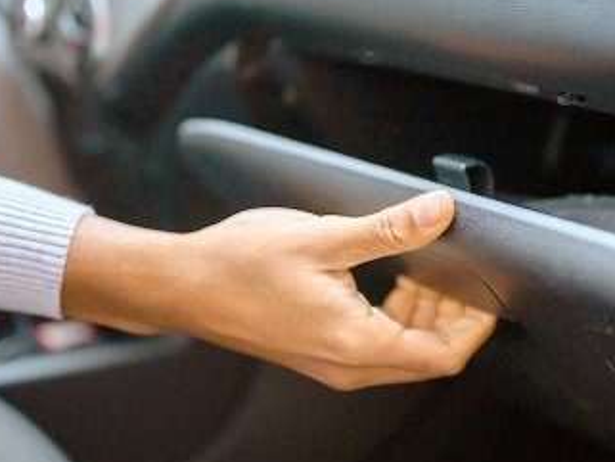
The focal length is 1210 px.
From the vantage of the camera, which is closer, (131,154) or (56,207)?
(56,207)

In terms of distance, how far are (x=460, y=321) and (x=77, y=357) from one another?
1.47 ft

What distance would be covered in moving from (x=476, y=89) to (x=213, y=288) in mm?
277

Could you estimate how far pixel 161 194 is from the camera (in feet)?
3.75

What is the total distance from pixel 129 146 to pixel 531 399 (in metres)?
0.51

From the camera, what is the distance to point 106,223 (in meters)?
0.73

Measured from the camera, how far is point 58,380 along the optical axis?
3.35ft

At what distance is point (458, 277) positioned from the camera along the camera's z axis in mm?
638

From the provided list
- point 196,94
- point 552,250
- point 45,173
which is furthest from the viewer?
point 45,173

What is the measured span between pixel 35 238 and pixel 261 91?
29 cm

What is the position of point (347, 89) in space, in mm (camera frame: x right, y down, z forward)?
(30, -104, 881)

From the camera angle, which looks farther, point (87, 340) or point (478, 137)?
point (87, 340)

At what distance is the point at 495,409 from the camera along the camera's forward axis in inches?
41.1

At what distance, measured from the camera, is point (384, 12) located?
2.36 ft

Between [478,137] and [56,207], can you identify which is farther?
[478,137]

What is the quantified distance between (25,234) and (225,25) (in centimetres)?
27

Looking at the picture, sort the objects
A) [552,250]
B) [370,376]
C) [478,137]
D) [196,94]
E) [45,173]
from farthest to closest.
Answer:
1. [45,173]
2. [196,94]
3. [478,137]
4. [370,376]
5. [552,250]

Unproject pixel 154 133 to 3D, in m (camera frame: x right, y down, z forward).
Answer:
(-0.14, -0.09, 1.11)

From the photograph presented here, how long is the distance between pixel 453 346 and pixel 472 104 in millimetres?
260

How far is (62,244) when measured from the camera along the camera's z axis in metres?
0.72

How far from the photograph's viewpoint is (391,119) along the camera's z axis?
0.87 m

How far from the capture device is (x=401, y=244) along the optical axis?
0.58m

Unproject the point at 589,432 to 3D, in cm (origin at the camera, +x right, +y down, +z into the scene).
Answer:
(19, 13, 80)
